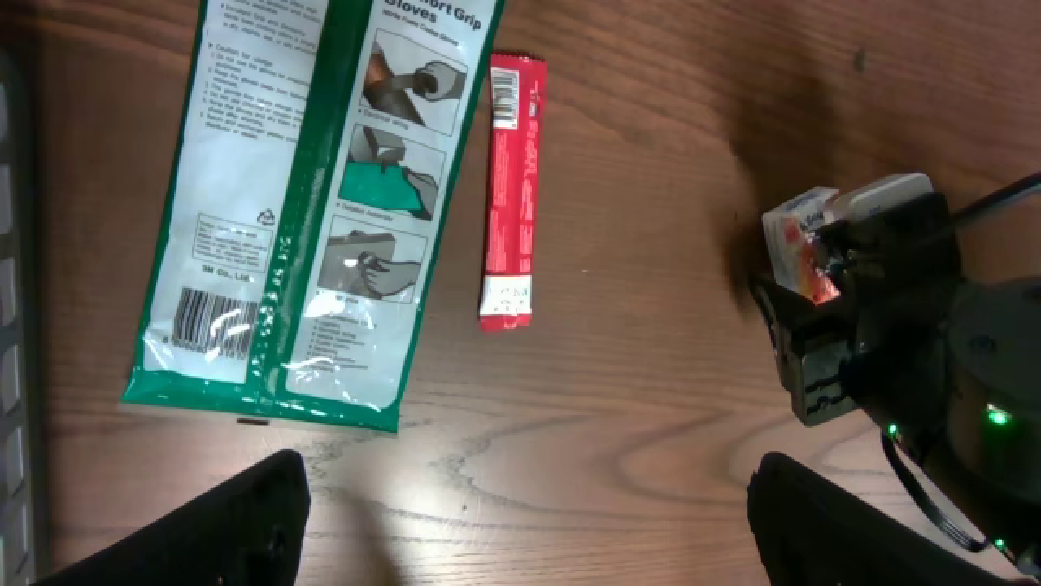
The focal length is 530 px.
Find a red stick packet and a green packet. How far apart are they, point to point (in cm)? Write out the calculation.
Red stick packet: at (518, 70), depth ≈ 29.3 cm
Green packet: at (331, 103), depth ≈ 26.0 cm
Difference in the image plane ≈ 9.7 cm
Depth difference = 29.3 - 26.0 = 3.3 cm
Distance = √(difference in the image plane² + depth difference²) = √(9.7² + 3.3²) = 10.2 cm
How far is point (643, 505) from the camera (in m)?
0.391
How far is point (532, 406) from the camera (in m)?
0.347
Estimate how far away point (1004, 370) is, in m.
0.171
